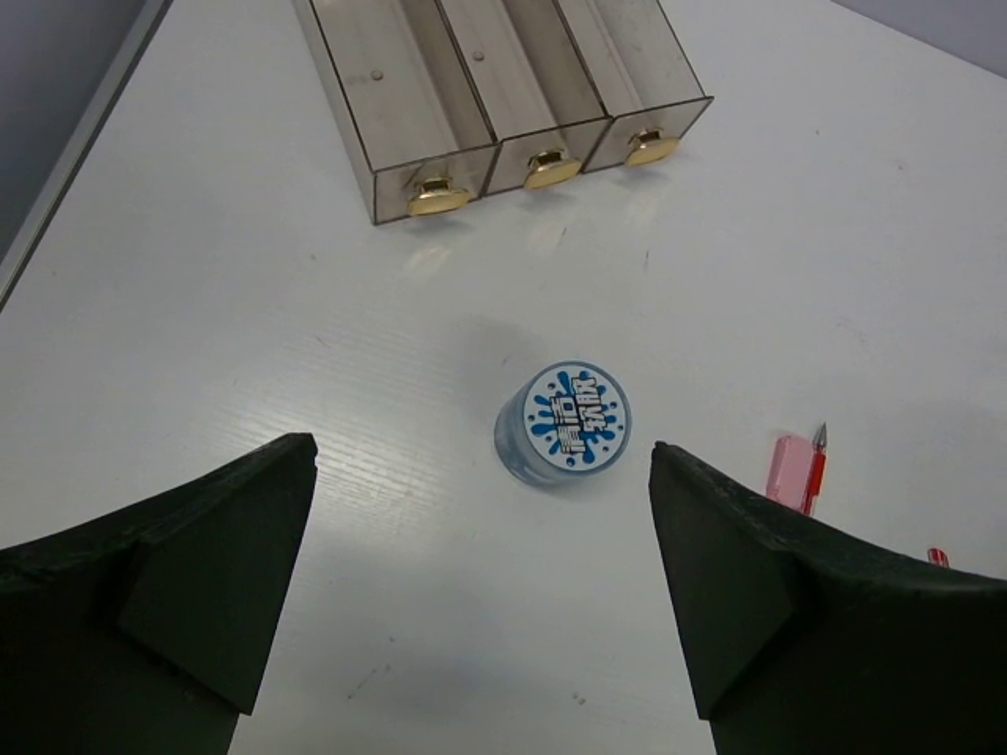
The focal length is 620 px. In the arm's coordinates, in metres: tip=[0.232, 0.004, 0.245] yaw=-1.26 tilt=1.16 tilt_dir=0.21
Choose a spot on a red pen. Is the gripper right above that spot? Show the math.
Red pen: at (820, 441)
Going straight down, the gripper lands at: (407, 512)
Gap right in the picture ≈ 0.290 m
Gap up in the picture ≈ 0.055 m
Picture right, in the arm's axes = (cos(yaw), sin(yaw)) = (cos(-1.26), sin(-1.26)) = (0.306, -0.952)
Picture up, in the arm's axes = (-sin(yaw), cos(yaw)) = (0.952, 0.306)
Move = gap right × picture right + gap up × picture up = 0.290 × (0.306, -0.952) + 0.055 × (0.952, 0.306) = (0.141, -0.259) m
Target = tip + move = (0.232, 0.004) + (0.141, -0.259) = (0.373, -0.255) m
Distance to move = √(0.141² + (-0.259)²) = 0.295 m
Lined up (within 0.02 m)? 0.295 ≥ 0.02, so no
